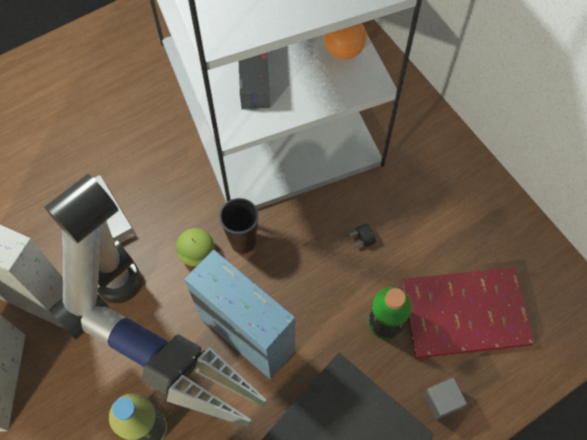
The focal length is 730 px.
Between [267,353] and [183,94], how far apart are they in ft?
2.00

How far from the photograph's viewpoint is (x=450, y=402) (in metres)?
1.16

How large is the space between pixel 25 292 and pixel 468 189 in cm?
80.2

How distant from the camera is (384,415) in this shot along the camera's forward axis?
3.744ft

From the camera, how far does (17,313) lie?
127.7cm

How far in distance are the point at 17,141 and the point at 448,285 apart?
86.3 cm

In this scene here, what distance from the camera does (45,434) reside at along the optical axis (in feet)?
3.91

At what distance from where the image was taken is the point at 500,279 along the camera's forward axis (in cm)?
128.4

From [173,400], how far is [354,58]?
2.021 feet

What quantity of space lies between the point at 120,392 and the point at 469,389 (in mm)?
585

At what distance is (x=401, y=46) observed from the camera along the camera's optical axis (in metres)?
1.51

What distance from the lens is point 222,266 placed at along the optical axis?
3.615 feet

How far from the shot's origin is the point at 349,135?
140.6cm

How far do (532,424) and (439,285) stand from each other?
87.5 centimetres

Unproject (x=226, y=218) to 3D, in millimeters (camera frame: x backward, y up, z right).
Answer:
(-1268, 2, -116)

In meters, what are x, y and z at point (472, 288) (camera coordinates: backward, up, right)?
(-1.278, -0.121, 0.316)

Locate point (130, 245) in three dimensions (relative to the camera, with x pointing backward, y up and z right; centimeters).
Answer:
(-133.0, -4.7, -29.5)

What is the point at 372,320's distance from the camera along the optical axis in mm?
1219
